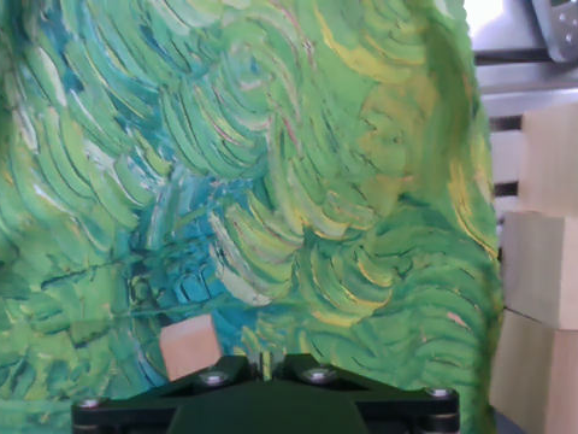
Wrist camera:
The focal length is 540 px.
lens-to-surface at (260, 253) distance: 32 cm
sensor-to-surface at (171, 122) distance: 30 cm
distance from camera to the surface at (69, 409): 31 cm
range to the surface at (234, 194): 31 cm
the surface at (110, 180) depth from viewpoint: 30 cm
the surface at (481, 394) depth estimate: 34 cm
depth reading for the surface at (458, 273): 33 cm
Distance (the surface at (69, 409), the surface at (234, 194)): 15 cm
